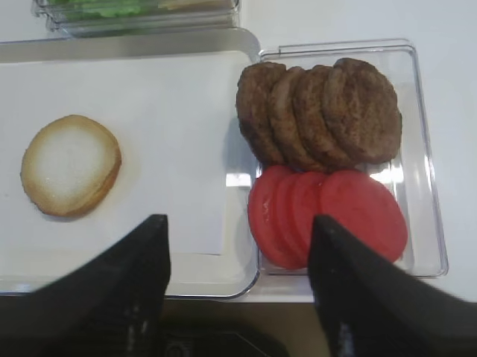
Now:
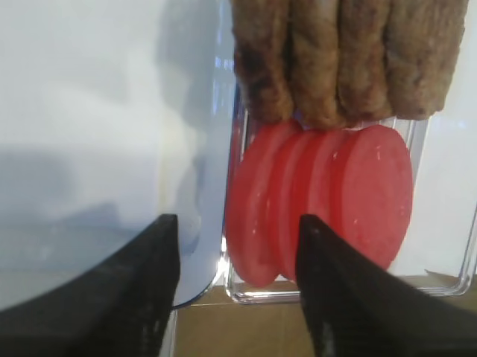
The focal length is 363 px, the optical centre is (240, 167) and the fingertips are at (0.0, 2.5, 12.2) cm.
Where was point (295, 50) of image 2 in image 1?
[271, 124]
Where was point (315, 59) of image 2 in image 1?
[280, 126]
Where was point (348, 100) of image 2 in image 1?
[309, 146]
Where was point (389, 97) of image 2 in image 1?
[338, 144]
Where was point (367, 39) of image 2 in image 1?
[305, 114]
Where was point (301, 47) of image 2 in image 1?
[273, 122]
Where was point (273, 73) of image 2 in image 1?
[258, 131]
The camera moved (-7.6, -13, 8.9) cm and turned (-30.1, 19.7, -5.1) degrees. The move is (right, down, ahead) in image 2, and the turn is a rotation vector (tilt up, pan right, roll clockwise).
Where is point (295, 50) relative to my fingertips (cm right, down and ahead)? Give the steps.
Match in image 1: (271, 124)
Lens distortion: small
With the camera's turn undone = (271, 124) rotated by (30.1, -19.7, 5.1) degrees = (148, -115)
Shift in y = -115 − 50 = -165 px
Pixels from centre = -115 − 167 = -282 px
Depth = (focal length × move down − pixels from centre × move ahead) / shift = (363 × (-13) − (-282) × 8.9) / (-165) = (-4719 − (-2509.8)) / (-165) = -2209.2 / (-165) = 13.4 cm
Right of the camera = (x − centre x) × depth / focal length = (295 − 240) × 13.4 / 363 = 2.0 cm
Down from the camera = (y − centre y) × depth / focal length = (50 − 167) × 13.4 / 363 = -4.3 cm
From the fingertips = (right, down, depth) − fingertips = (2.0, -4.3, 13.4) − (0.0, 2.5, 12.2) = (2.0, -6.8, 1.2) cm
Between the fingers? no
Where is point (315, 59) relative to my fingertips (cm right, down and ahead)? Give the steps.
Match in image 1: (280, 126)
Lens distortion: small
With the camera's turn undone = (280, 126) rotated by (30.1, -19.7, 5.1) degrees = (160, -109)
Shift in y = -109 − 59 = -168 px
Pixels from centre = -109 − 167 = -276 px
Depth = (focal length × move down − pixels from centre × move ahead) / shift = (363 × (-13) − (-276) × 8.9) / (-168) = (-4719 − (-2456.4)) / (-168) = -2262.6 / (-168) = 13.5 cm
Right of the camera = (x − centre x) × depth / focal length = (315 − 240) × 13.5 / 363 = 2.8 cm
Down from the camera = (y − centre y) × depth / focal length = (59 − 167) × 13.5 / 363 = -4.0 cm
From the fingertips = (right, down, depth) − fingertips = (2.8, -4.0, 13.5) − (0.0, 2.5, 12.2) = (2.8, -6.5, 1.3) cm
Between the fingers? no
